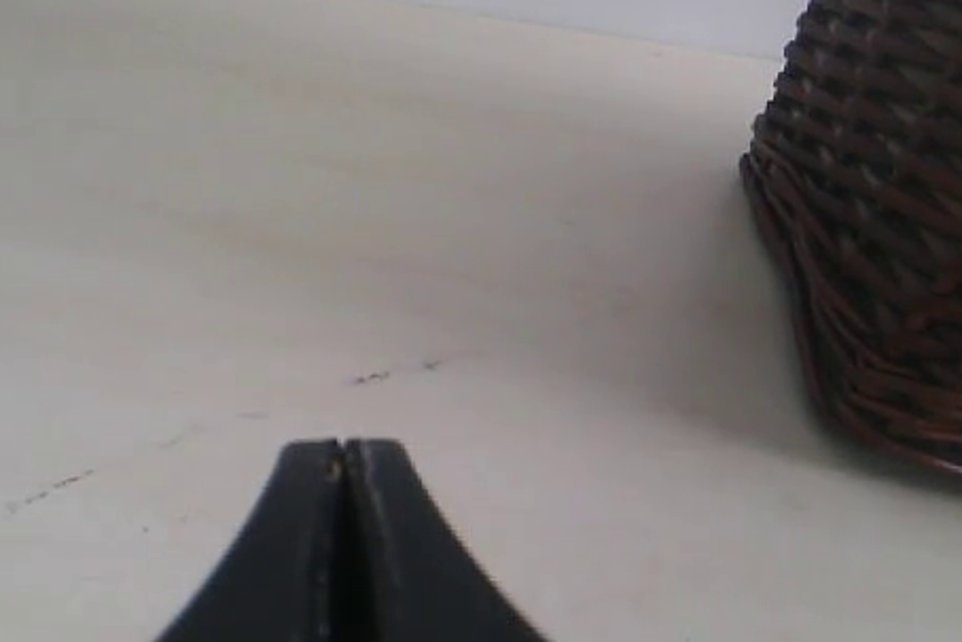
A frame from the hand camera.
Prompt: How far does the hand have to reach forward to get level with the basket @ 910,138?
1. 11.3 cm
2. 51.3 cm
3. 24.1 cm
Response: 3

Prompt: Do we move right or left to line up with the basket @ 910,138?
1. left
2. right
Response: 2

